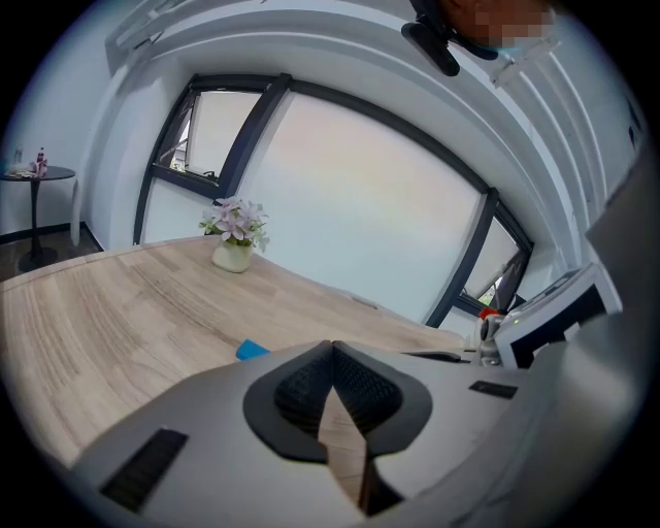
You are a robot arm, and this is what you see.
Could you tell me how far apart the surface at x=348, y=140 and the surface at x=435, y=168 really are (mm)?
=> 599 mm.
Is the surface at x=413, y=279 at less than 2000 mm from the camera?
=> Yes.
The surface at x=316, y=316 — depth (mm)?
=> 375 mm.
please estimate depth for the surface at x=277, y=162
Give it in mm.
=> 812 mm.
How much distance lies between the surface at x=333, y=163 and the surface at x=277, y=162, point to point (mm)?
=> 330 mm.
What's the depth of the surface at x=333, y=163 in this frame (mm)?
=> 817 mm.
What's the camera's distance to the surface at x=348, y=140 (mm)?
=> 787 mm.
